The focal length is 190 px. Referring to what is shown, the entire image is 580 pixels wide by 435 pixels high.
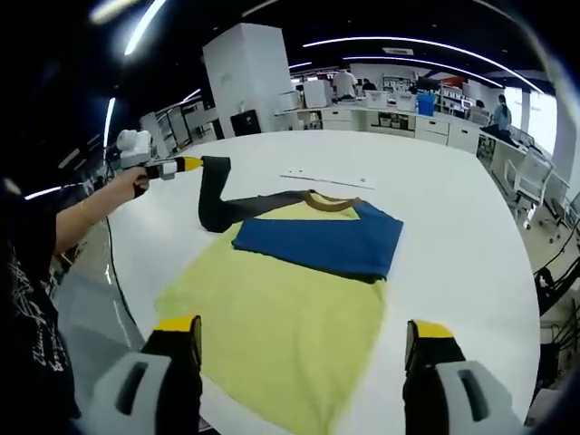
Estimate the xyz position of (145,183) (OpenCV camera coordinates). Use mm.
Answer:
(-303, -95, 277)

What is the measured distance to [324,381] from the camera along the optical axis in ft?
0.556

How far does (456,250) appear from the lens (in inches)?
10.36

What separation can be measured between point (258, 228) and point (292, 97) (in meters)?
2.467

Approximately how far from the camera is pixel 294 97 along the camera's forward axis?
2.112m

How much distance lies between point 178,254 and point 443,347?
47.6 cm

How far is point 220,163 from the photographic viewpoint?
0.369 meters

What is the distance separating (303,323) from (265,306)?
6.1 cm

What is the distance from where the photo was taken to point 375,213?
1.206ft

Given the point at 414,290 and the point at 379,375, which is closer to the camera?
the point at 379,375

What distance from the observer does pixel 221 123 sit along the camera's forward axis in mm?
2794

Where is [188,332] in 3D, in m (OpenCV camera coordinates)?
(-0.058, 0.052, 0.077)

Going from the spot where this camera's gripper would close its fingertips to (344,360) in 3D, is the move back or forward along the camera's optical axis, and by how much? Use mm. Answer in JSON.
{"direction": "forward", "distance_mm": 58}

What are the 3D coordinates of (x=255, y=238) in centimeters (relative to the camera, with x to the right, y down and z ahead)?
(-8.7, 1.4, 36.9)

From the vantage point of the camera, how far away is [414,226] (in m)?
0.330

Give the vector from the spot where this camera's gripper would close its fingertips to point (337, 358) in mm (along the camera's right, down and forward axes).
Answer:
(34, 96, 61)

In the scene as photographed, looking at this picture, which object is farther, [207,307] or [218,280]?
[218,280]

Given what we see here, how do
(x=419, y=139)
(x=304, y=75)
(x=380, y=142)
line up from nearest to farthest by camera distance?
(x=380, y=142) < (x=419, y=139) < (x=304, y=75)

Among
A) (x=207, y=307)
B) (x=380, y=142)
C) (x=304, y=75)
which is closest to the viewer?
(x=207, y=307)

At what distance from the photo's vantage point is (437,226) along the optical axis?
0.318m

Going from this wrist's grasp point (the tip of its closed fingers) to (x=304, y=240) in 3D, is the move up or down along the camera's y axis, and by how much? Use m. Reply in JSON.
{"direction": "up", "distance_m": 0.039}

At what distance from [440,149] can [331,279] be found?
0.823 m

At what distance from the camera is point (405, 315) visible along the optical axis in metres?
0.210

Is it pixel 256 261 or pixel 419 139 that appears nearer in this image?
pixel 256 261

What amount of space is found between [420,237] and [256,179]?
0.502m

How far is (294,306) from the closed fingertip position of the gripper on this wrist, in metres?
0.137

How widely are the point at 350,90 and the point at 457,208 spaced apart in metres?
4.451
